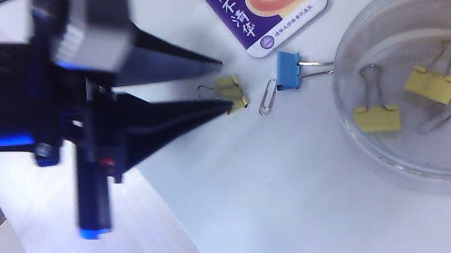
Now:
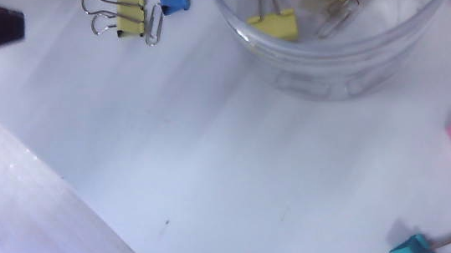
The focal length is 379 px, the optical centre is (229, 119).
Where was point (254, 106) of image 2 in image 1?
[351, 185]
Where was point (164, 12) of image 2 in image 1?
[277, 88]
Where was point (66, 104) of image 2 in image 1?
[186, 154]
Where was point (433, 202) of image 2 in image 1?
out of view
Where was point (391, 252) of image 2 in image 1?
out of view
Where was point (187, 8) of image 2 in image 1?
[298, 88]
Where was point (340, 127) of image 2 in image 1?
[431, 218]
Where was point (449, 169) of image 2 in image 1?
out of view
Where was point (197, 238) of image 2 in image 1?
out of view
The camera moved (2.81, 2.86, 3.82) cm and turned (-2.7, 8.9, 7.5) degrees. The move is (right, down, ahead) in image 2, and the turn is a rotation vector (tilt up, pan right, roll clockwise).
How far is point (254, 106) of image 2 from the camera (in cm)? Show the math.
In image 1: (351, 185)
Lens distortion: small
Without the rotation = (351, 185) rotated by (2.7, -8.9, -7.5) degrees = (294, 153)
Shift in y = 153 - 106 = 47 px
Pixels from centre = 153 - 119 = 34 px
Depth = (focal length * move down - pixels from centre * move ahead) / shift = (379 * 2.86 - 34 * 3.82) / 47 = (1083.94 - 129.88) / 47 = 954.06 / 47 = 20.3 cm
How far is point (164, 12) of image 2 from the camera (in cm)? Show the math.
In image 1: (277, 88)
Lens distortion: small
Without the rotation = (277, 88) rotated by (2.7, -8.9, -7.5) degrees = (213, 68)
Shift in y = 68 - 12 = 56 px
Pixels from centre = 68 - 119 = -51 px
Depth = (focal length * move down - pixels from centre * move ahead) / shift = (379 * 2.86 - (-51) * 3.82) / 56 = (1083.94 - (-194.82)) / 56 = 1278.76 / 56 = 22.8 cm
